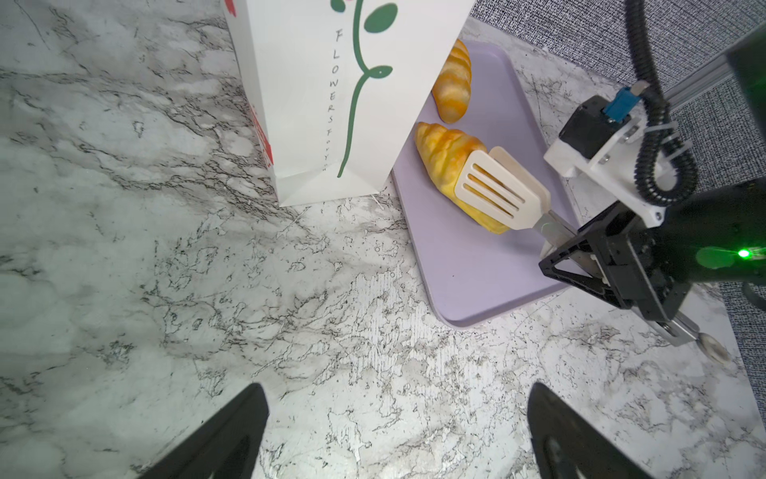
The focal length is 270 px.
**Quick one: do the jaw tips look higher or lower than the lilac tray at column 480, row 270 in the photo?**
Lower.

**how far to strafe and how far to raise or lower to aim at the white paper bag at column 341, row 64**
2.8 cm to the left; 10.5 cm up.

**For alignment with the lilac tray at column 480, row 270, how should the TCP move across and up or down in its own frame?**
10.7 cm to the right; 8.5 cm down.

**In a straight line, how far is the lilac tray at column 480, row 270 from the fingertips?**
Roughly 25.6 cm.

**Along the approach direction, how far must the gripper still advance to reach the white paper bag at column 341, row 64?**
Roughly 11.7 cm.

